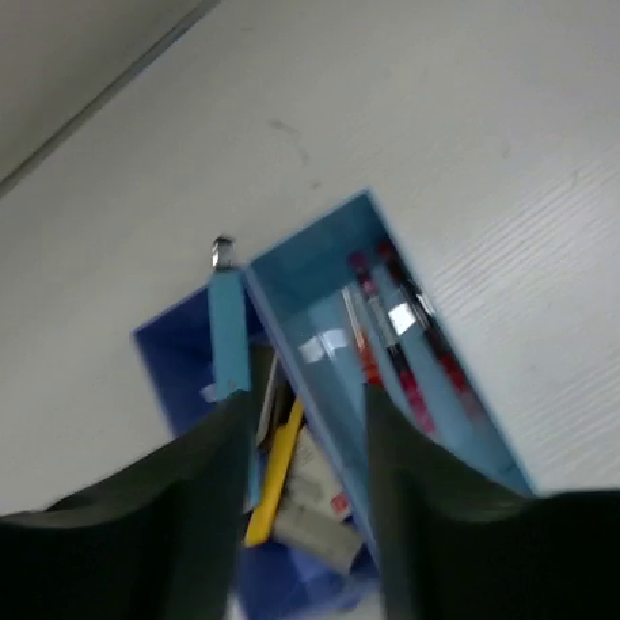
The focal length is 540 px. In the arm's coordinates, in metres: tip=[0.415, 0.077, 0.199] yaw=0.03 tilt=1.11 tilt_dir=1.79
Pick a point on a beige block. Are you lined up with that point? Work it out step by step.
Beige block: pixel (322, 521)
Going straight down, the gripper lands at: (426, 417)
Error right in the picture ≈ -0.053 m
Error up in the picture ≈ -0.053 m
Picture right, in the arm's axes = (cos(yaw), sin(yaw)) = (cos(0.03), sin(0.03)) = (1.000, 0.030)
Picture up, in the arm's axes = (-sin(yaw), cos(yaw)) = (-0.030, 1.000)
Move = error right × picture right + error up × picture up = -0.053 × (1.000, 0.030) + (-0.053) × (-0.030, 1.000) = (-0.051, -0.055) m
Target = tip + move = (0.415, 0.077) + (-0.051, -0.055) = (0.364, 0.022) m
Length of the move = √((-0.051)² + (-0.055)²) = 0.075 m
Lined up (within 0.02 m)? 0.075 ≥ 0.02, so no
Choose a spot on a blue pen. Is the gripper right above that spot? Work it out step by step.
Blue pen: pixel (227, 326)
Going straight down, the gripper lands at: (426, 417)
Error right in the picture ≈ -0.083 m
Error up in the picture ≈ 0.046 m
Picture right, in the arm's axes = (cos(yaw), sin(yaw)) = (cos(0.03), sin(0.03)) = (1.000, 0.030)
Picture up, in the arm's axes = (-sin(yaw), cos(yaw)) = (-0.030, 1.000)
Move = error right × picture right + error up × picture up = -0.083 × (1.000, 0.030) + 0.046 × (-0.030, 1.000) = (-0.084, 0.044) m
Target = tip + move = (0.415, 0.077) + (-0.084, 0.044) = (0.331, 0.121) m
Length of the move = √((-0.084)² + 0.044²) = 0.095 m
Lined up (within 0.02 m)? 0.095 ≥ 0.02, so no
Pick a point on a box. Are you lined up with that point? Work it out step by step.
Box: pixel (312, 305)
Going straight down, the gripper lands at: (426, 417)
Error right in the picture ≈ -0.064 m
Error up in the picture ≈ 0.069 m
Picture right, in the arm's axes = (cos(yaw), sin(yaw)) = (cos(0.03), sin(0.03)) = (1.000, 0.030)
Picture up, in the arm's axes = (-sin(yaw), cos(yaw)) = (-0.030, 1.000)
Move = error right × picture right + error up × picture up = -0.064 × (1.000, 0.030) + 0.069 × (-0.030, 1.000) = (-0.066, 0.067) m
Target = tip + move = (0.415, 0.077) + (-0.066, 0.067) = (0.349, 0.144) m
Length of the move = √((-0.066)² + 0.067²) = 0.094 m
Lined up (within 0.02 m)? 0.094 ≥ 0.02, so no
